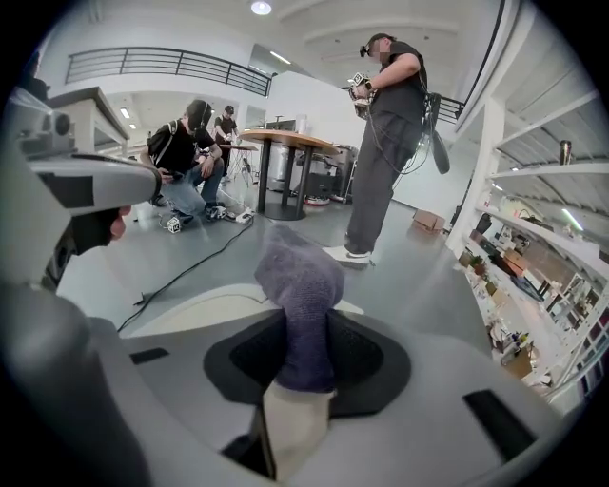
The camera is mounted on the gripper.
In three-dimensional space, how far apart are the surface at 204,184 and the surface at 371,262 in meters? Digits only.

1.640

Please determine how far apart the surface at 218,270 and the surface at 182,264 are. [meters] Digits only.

0.219

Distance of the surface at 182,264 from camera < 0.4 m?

no

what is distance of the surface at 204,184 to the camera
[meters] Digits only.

1.169

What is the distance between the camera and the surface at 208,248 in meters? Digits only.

0.788

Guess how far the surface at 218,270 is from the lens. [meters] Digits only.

0.658

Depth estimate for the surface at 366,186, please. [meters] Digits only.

0.736

